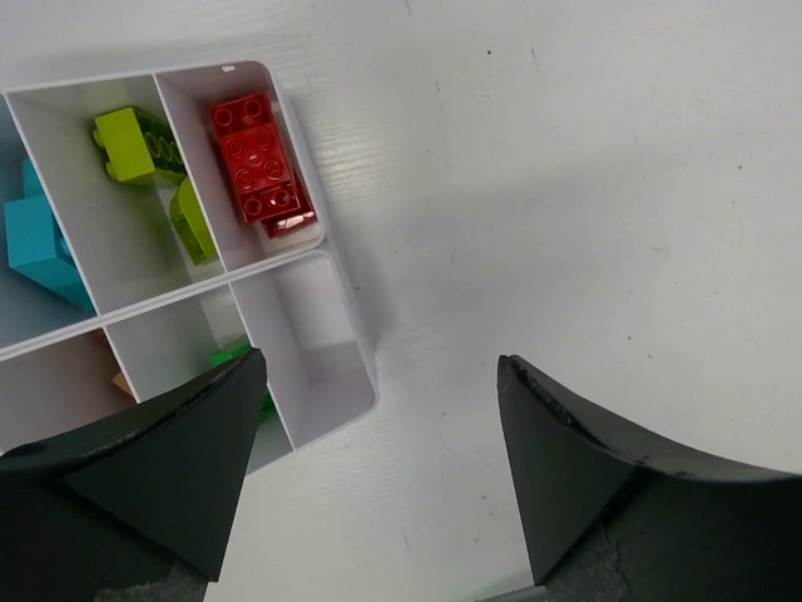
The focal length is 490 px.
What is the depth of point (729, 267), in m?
0.345
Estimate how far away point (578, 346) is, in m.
0.348
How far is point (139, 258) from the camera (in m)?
0.255
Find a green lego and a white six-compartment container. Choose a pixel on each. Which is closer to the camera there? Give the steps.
Green lego: at (188, 220), depth ~ 27.1 cm
White six-compartment container: at (298, 325), depth ~ 32.7 cm
Comparison: 27.1 < 32.7
Closer: green lego
